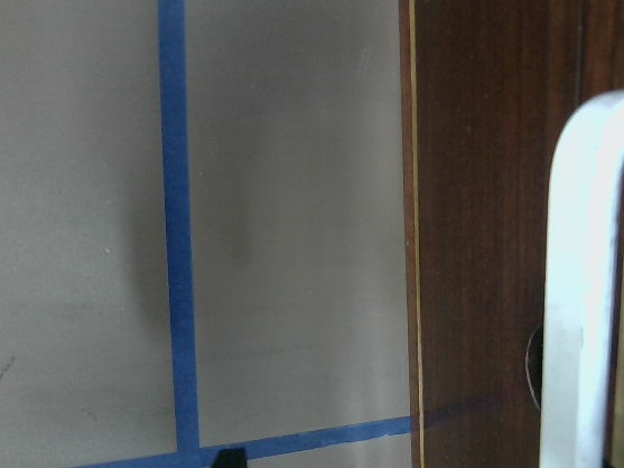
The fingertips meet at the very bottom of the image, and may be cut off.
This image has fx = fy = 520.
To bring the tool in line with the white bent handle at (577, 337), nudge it right.
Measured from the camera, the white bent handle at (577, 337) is 12.8 cm away.
